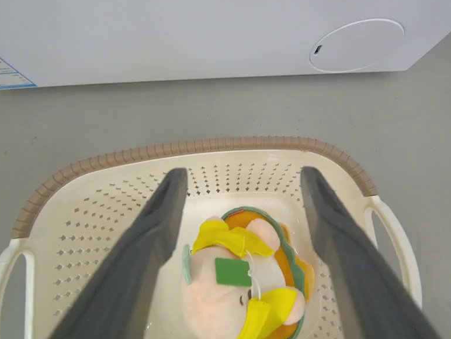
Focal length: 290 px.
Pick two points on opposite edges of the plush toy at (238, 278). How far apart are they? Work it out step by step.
True size ~ 12.1 cm
Endpoints: (197, 237), (294, 334)
Apparent size = sqrt((294 - 197)**2 + (334 - 237)**2) = 137 px
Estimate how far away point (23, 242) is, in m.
0.221
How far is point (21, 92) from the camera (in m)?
0.410
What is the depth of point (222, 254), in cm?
23.8
